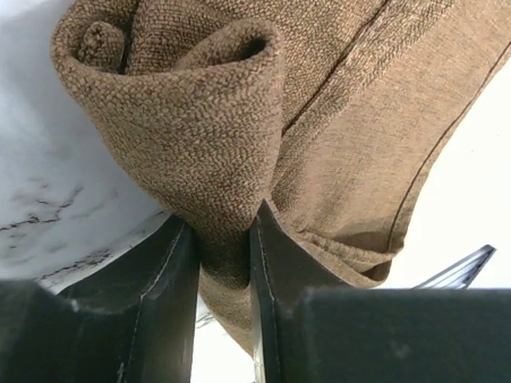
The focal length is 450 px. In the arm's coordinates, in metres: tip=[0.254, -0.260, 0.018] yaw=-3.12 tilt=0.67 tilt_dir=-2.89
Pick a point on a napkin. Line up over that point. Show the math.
Napkin: at (219, 77)
Going straight down, the gripper lands at: (211, 193)
Gap right in the image ~ -0.013 m
Gap up in the image ~ 0.066 m
Image right, in the arm's axes = (cos(yaw), sin(yaw)) = (cos(-3.12), sin(-3.12)) = (-1.000, -0.022)
Image up, in the arm's axes = (-sin(yaw), cos(yaw)) = (0.022, -1.000)
Move = gap right * image right + gap up * image up = -0.013 * (-1.000, -0.022) + 0.066 * (0.022, -1.000) = (0.014, -0.066) m
Goal = tip + move = (0.254, -0.260) + (0.014, -0.066) = (0.268, -0.326) m
Length of the move = sqrt(0.014**2 + (-0.066)**2) = 0.067 m
Lined up already (within 0.02 m)? 0.067 >= 0.02, so no
